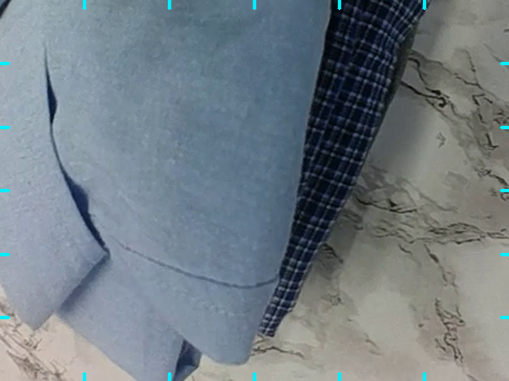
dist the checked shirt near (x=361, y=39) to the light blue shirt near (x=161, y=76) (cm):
7
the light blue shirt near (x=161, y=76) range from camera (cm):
9
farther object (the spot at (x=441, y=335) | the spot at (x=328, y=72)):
spot at (x=441, y=335)
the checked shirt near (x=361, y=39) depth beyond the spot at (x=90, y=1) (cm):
4
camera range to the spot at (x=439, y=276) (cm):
20
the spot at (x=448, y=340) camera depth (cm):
21
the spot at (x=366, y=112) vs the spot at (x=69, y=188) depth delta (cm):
3
